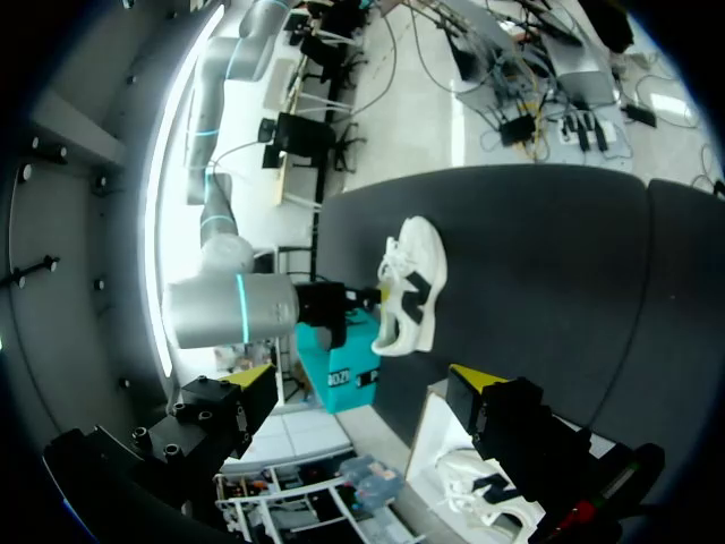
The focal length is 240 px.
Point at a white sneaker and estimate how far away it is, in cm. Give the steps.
Location: (414, 266)
Edges: (405, 354), (417, 216)
Apparent span = √((417 − 405)² + (354 − 216)²) = 139 px
Real span ≈ 27.6 cm
Depth = focal length × real span ÷ apparent span = 240 × 27.6 ÷ 139 = 47.7 cm
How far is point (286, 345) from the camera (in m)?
3.58
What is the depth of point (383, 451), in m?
2.06
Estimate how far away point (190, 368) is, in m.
2.89
